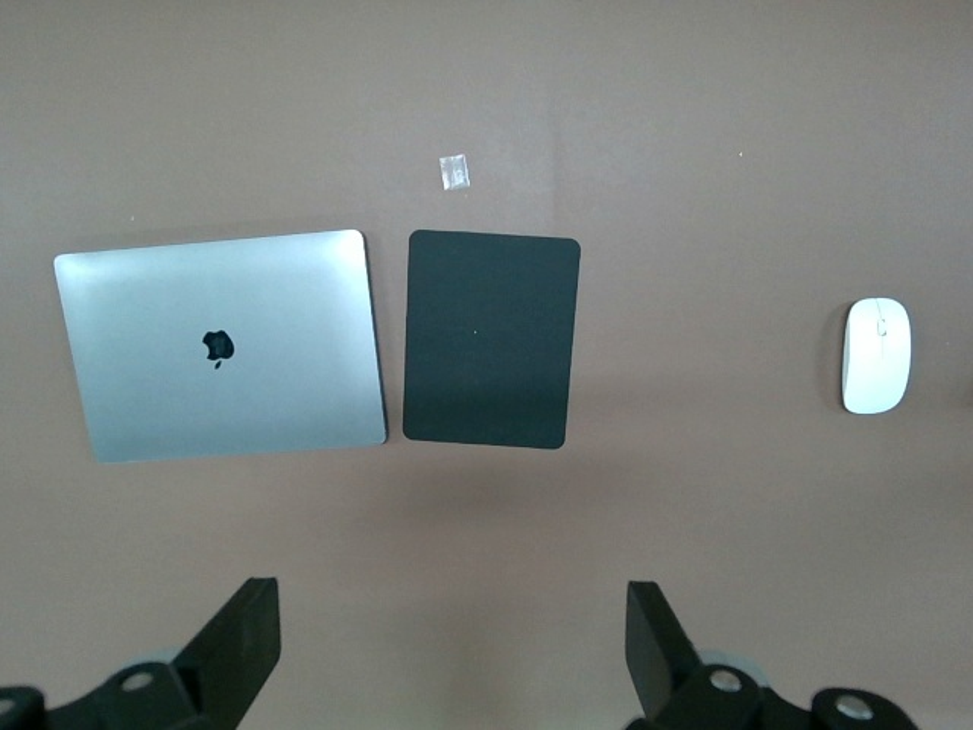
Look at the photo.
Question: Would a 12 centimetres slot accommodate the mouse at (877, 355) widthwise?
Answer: yep

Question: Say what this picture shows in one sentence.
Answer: The picture shows a closed silver laptop, a dark rectangular pad, a white mouse and a small shiny square on a brownish-grey surface, with two black gripper fingers at the bottom.

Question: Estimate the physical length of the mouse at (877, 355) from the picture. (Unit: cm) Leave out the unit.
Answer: 11.1

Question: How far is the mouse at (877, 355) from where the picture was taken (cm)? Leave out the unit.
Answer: 55.1

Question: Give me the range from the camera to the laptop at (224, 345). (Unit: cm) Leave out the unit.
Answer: 57.6

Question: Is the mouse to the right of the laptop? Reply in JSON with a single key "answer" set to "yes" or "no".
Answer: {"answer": "yes"}

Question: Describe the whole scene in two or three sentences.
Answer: A closed silver laptop lies on the left of a plain brownish-grey surface, with a dark rounded rectangular pad beside it and a white mouse off to the right. A small shiny, clear square piece sits above the dark pad. Two black gripper fingers reach in from the bottom edge.

